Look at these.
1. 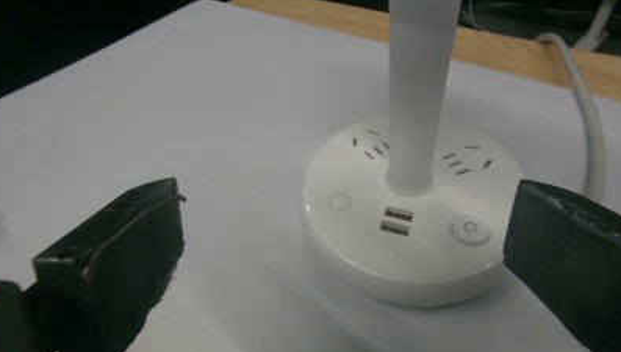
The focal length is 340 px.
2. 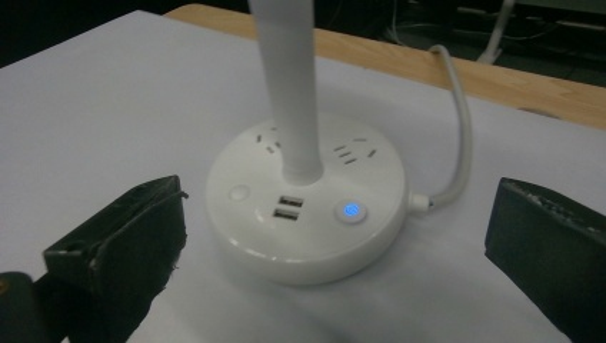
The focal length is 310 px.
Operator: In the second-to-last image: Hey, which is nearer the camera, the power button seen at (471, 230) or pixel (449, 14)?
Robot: Pixel (449, 14), I think.
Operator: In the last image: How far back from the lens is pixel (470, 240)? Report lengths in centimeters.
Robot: Its depth is about 17.4 centimetres.
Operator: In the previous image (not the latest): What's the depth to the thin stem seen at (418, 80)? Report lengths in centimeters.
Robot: It's roughly 12.7 centimetres from the lens.
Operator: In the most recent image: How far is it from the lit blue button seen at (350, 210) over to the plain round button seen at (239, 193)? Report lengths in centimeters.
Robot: Best guess: 6.2 centimetres.
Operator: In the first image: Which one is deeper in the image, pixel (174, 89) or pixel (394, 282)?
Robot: pixel (174, 89)
